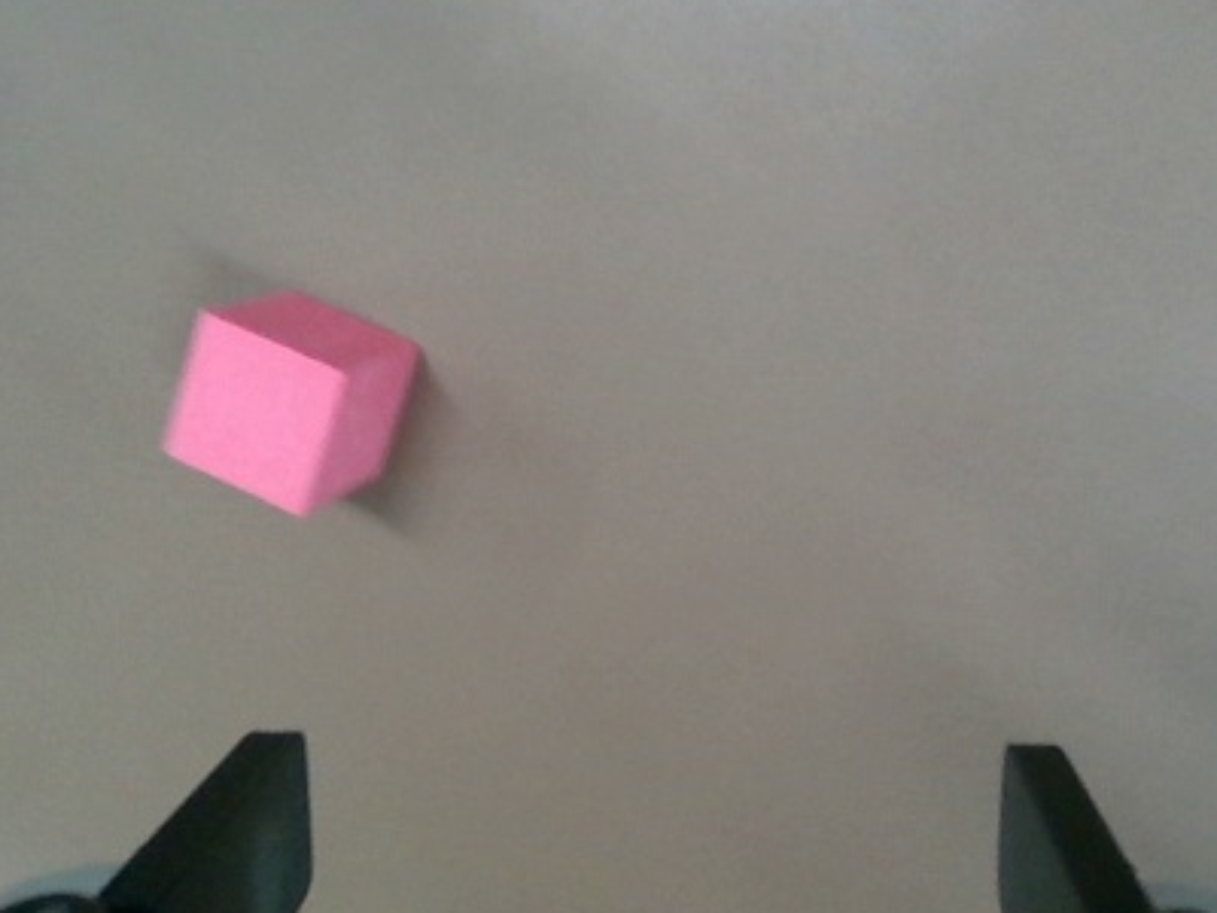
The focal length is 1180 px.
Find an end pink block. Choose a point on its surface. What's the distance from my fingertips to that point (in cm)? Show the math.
Where the fingertips would meet: pixel (656, 806), depth ≈ 16.4 cm
End pink block: pixel (290, 384), depth ≈ 42.4 cm
Ahead = object depth − fingertip depth = 42.4 − 16.4 = 26.0 cm
Right of the fingertips ≈ -14.8 cm
Down from the fingertips ≈ -5.3 cm
Distance = √(ahead² + right² + down²) = √(26.0² + (-14.8)² + (-5.3)²) = 30.4 cm
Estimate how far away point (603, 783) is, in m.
0.492
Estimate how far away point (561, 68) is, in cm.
44.5
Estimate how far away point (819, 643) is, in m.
0.463
